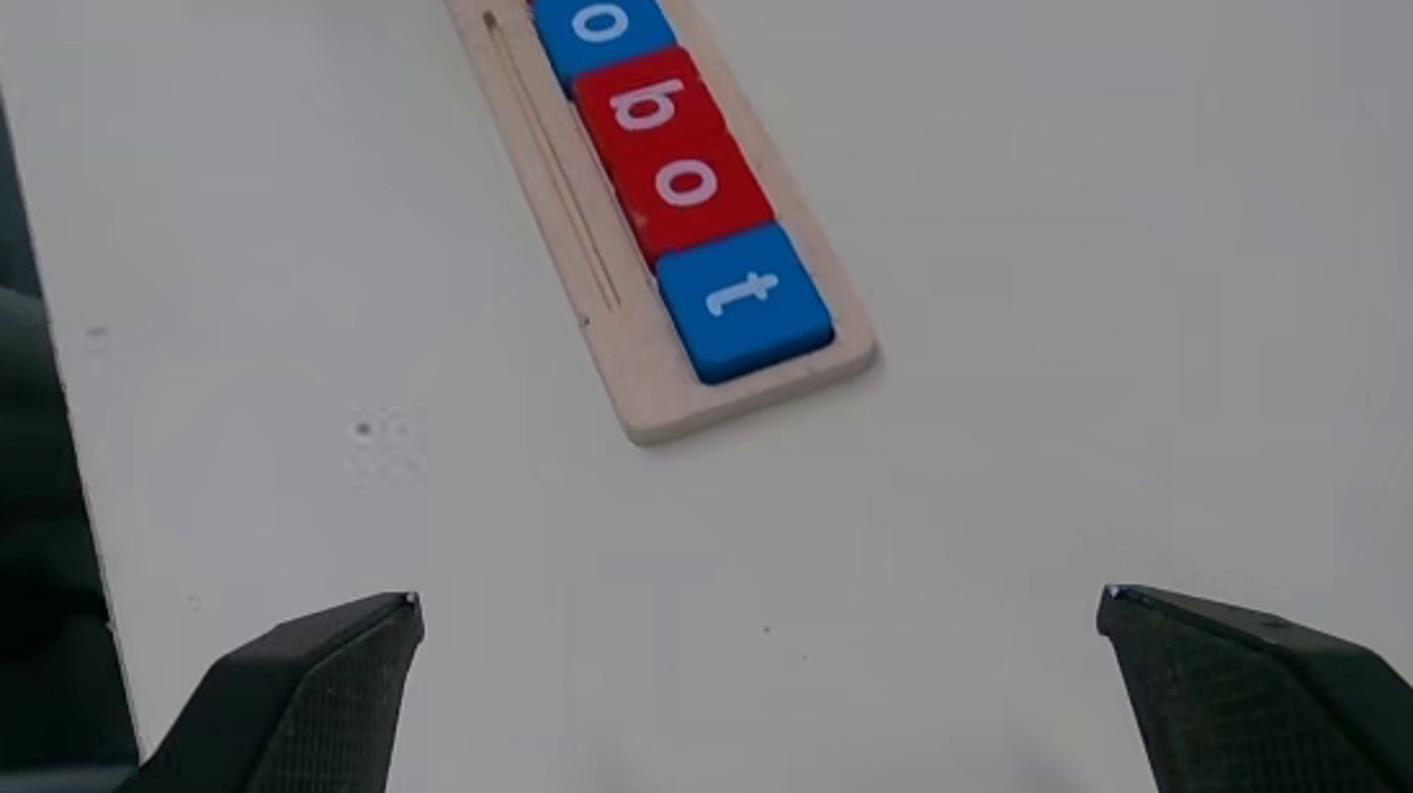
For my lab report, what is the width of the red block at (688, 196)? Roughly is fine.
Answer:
3 cm.
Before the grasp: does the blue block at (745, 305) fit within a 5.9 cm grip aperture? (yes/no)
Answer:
Yes.
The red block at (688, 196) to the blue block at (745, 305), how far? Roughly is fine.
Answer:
3 cm.
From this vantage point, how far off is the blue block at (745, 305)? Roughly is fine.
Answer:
21 cm.
